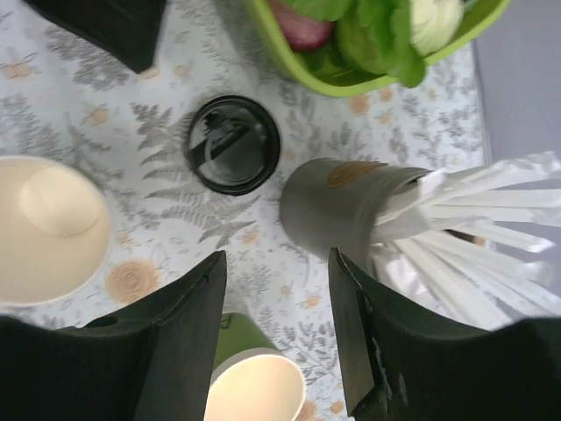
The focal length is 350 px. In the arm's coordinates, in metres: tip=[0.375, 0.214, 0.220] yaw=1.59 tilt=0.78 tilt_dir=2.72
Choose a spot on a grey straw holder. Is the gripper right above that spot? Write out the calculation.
Grey straw holder: at (334, 197)
Going straight down, the gripper lands at: (196, 198)
Offset right in the image ≈ 0.095 m
Offset up in the image ≈ 0.009 m
Image right, in the arm's axes = (cos(yaw), sin(yaw)) = (cos(1.59), sin(1.59)) = (-0.019, 1.000)
Image up, in the arm's axes = (-sin(yaw), cos(yaw)) = (-1.000, -0.019)
Move = offset right × image right + offset up × image up = 0.095 × (-0.019, 1.000) + 0.009 × (-1.000, -0.019) = (-0.011, 0.095) m
Target = tip + move = (0.375, 0.214) + (-0.011, 0.095) = (0.364, 0.309) m
Length of the move = √((-0.011)² + 0.095²) = 0.096 m
Lined up (within 0.02 m)? 0.096 ≥ 0.02, so no
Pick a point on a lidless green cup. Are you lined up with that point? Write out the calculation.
Lidless green cup: at (256, 383)
Going straight down, the gripper lands at: (196, 198)
Offset right in the image ≈ 0.026 m
Offset up in the image ≈ -0.143 m
Image right, in the arm's axes = (cos(yaw), sin(yaw)) = (cos(1.59), sin(1.59)) = (-0.019, 1.000)
Image up, in the arm's axes = (-sin(yaw), cos(yaw)) = (-1.000, -0.019)
Move = offset right × image right + offset up × image up = 0.026 × (-0.019, 1.000) + (-0.143) × (-1.000, -0.019) = (0.143, 0.029) m
Target = tip + move = (0.375, 0.214) + (0.143, 0.029) = (0.518, 0.243) m
Length of the move = √(0.143² + 0.029²) = 0.146 m
Lined up (within 0.02 m)? 0.146 ≥ 0.02, so no
